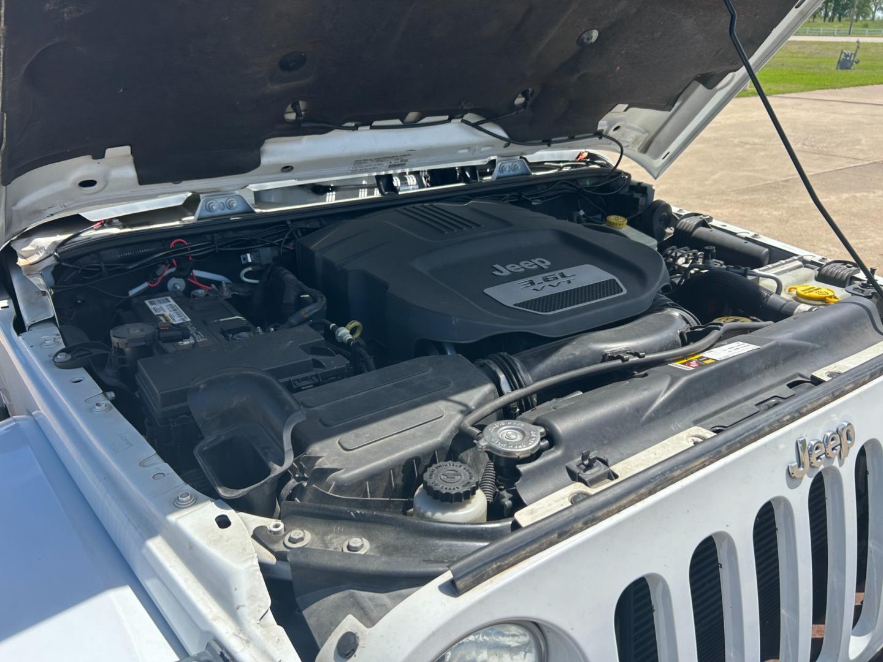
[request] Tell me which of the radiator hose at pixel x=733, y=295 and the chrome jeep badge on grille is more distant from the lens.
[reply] The radiator hose.
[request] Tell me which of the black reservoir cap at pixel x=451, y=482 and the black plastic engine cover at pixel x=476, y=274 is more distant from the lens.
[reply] The black plastic engine cover.
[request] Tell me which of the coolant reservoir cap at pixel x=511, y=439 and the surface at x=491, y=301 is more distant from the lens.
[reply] The surface at x=491, y=301.
